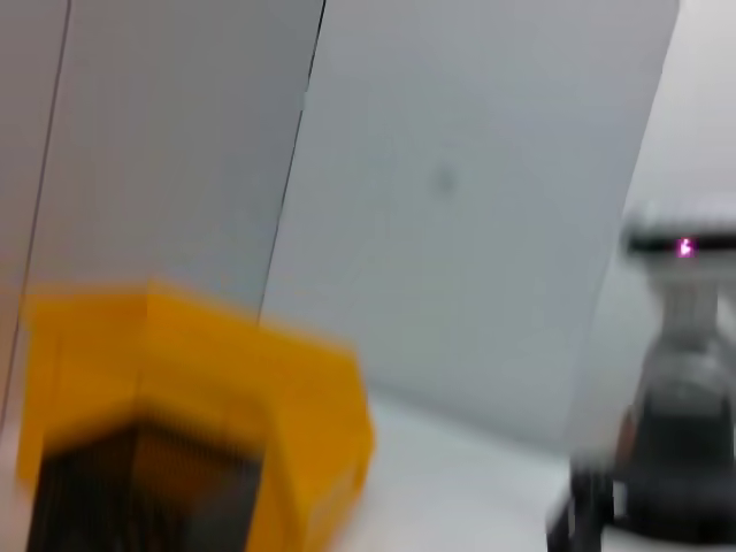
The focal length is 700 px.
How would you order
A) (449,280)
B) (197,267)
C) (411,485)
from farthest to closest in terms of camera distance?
(449,280) > (197,267) > (411,485)

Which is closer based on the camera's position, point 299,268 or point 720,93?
point 720,93

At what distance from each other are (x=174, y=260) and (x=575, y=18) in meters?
0.518

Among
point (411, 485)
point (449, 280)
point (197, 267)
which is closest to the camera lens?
point (411, 485)

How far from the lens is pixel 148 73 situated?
600mm

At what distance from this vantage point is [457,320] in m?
0.847

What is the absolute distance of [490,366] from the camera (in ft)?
2.746

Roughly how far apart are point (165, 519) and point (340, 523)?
23.8 centimetres

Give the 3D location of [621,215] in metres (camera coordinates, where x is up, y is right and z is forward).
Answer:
(0.072, 0.294, 0.793)

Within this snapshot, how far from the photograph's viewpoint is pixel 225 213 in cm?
77.8

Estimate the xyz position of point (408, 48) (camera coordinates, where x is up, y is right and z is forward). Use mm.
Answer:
(280, 59, 854)

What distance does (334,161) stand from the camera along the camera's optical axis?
0.886m

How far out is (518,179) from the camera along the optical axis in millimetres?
821

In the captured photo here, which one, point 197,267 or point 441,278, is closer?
point 197,267

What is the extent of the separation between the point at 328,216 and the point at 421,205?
0.398 ft

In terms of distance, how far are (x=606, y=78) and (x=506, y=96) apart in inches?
4.32

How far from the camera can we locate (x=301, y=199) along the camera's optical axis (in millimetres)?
900

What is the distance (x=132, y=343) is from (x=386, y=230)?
0.479 m

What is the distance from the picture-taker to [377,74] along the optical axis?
0.867 m

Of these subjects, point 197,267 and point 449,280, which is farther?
point 449,280

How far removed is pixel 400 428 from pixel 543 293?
243mm

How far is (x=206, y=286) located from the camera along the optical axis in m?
0.777

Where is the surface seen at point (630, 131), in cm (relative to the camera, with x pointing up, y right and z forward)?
(16.4, 30.0, 78.5)
